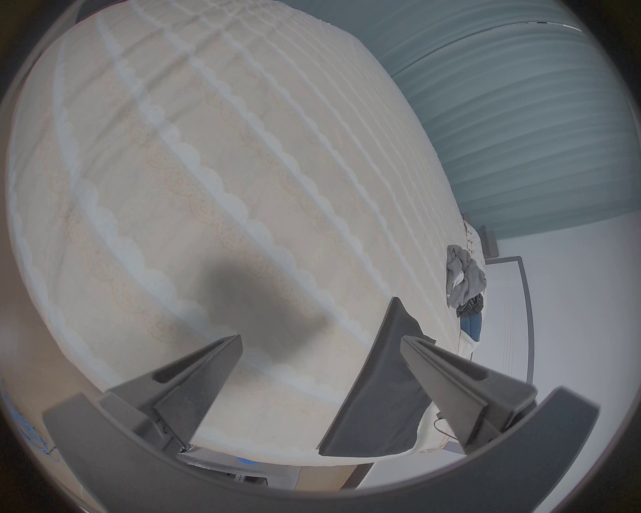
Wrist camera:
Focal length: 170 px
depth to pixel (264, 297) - 0.129 m
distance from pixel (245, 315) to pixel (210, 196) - 0.091 m
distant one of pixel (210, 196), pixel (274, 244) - pixel (274, 244)
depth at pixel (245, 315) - 0.117 m
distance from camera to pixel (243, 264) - 0.122 m
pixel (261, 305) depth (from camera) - 0.126 m
